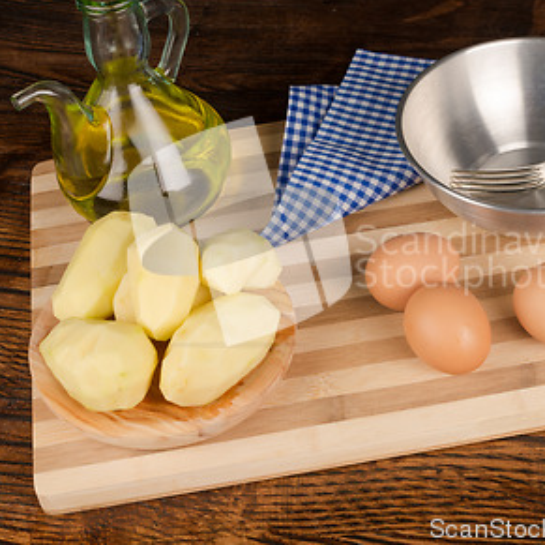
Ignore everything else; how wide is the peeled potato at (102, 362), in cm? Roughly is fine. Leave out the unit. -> 6
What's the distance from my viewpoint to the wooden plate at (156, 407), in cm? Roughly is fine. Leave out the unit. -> 79
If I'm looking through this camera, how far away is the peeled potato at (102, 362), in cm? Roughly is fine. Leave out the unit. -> 76
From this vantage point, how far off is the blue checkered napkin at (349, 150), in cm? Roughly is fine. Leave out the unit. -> 96
